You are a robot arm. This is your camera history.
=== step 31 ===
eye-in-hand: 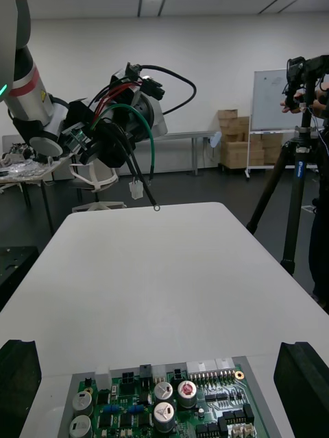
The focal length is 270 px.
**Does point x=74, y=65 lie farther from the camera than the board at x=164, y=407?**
Yes

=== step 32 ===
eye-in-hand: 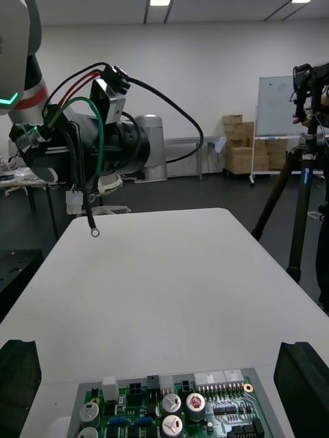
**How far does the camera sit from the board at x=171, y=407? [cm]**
24 cm

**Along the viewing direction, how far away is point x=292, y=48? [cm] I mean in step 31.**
454 cm

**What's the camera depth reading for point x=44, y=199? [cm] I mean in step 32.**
439 cm

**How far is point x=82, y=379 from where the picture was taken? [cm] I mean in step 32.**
45 cm

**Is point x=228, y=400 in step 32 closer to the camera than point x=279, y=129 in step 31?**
Yes

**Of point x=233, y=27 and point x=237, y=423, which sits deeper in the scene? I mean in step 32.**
Point x=233, y=27

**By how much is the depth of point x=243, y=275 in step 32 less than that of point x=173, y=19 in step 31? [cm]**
354 cm

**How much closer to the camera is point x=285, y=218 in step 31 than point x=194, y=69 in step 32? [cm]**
136 cm

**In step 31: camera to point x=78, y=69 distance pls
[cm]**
432 cm

